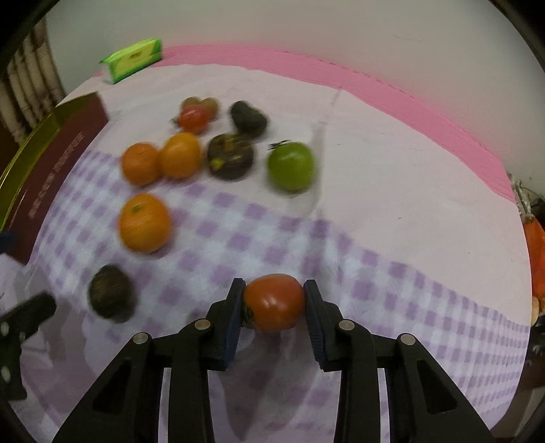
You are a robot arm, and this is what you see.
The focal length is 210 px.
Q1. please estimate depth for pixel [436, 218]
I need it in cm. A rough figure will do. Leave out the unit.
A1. 17

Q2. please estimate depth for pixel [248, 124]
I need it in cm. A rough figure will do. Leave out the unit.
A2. 16

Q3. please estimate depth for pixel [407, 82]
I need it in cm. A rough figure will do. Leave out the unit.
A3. 29

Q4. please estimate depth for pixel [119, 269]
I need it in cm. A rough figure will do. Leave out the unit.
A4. 11

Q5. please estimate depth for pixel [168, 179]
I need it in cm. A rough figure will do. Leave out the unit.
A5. 16

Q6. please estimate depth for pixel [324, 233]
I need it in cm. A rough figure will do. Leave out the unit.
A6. 13

